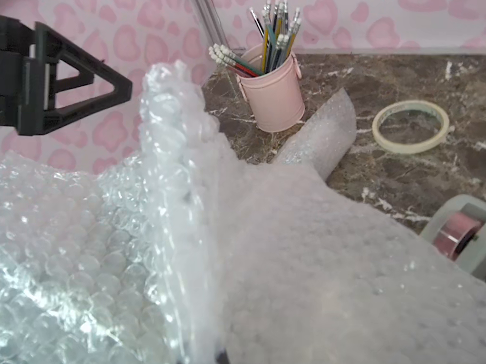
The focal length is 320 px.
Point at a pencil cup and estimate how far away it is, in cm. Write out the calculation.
Location: (271, 92)
Edge pixels: (250, 107), (299, 87)
Size in the image = sqrt((299 - 250)**2 + (107 - 87)**2) = 53 px
Real size ~ 8.6 cm
Depth = focal length * real size / size in the image = 320 * 8.6 / 53 = 51.9 cm
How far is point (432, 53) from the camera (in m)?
0.535
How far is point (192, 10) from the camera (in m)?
0.803
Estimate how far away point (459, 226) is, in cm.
30.7
